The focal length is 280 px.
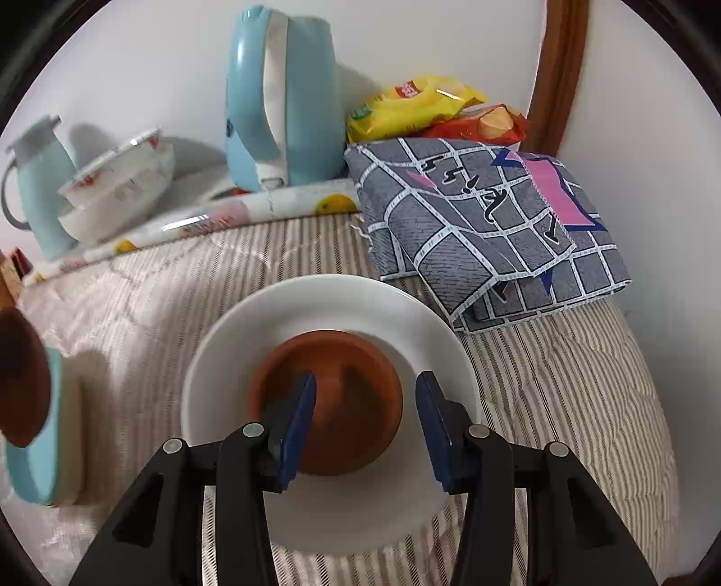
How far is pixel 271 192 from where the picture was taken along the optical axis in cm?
23.7

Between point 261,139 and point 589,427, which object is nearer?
point 589,427

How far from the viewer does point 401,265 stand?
8.02 inches

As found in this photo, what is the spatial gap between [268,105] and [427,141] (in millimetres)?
150

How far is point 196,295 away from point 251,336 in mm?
118

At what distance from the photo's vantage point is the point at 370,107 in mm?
281

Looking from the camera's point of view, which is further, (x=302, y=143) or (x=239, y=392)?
(x=302, y=143)

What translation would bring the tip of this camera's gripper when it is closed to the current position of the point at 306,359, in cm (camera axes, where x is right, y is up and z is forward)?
(-3.0, 1.1, 0.2)

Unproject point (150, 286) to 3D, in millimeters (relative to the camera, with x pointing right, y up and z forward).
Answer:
(-205, 20, 204)

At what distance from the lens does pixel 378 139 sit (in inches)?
11.21

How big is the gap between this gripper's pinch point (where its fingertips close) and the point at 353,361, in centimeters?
1.2

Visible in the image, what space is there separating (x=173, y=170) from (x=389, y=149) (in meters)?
0.288

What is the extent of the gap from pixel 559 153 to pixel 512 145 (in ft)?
0.886

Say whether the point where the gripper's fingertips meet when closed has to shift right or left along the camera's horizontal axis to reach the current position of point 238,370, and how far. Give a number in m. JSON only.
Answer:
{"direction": "left", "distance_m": 0.062}

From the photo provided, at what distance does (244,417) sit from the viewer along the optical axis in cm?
11.8

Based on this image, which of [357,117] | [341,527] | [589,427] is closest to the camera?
[341,527]

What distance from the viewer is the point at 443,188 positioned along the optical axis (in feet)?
0.688

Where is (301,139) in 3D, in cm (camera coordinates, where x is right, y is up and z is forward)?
(-6.4, 16.6, 23.4)

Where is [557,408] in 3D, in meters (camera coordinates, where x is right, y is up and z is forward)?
(0.136, -0.072, 0.153)

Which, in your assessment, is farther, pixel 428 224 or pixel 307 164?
pixel 307 164

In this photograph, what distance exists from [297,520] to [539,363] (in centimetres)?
18.7

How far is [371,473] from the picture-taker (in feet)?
0.393

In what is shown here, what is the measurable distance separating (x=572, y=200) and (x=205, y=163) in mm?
513

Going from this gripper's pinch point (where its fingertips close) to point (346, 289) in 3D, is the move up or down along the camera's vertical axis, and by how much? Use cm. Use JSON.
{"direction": "up", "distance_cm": 4.5}

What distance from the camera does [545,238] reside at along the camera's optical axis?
208 mm

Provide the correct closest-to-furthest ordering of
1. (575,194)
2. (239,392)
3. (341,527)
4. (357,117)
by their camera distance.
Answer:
(341,527)
(239,392)
(575,194)
(357,117)

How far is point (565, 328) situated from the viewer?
0.637 ft
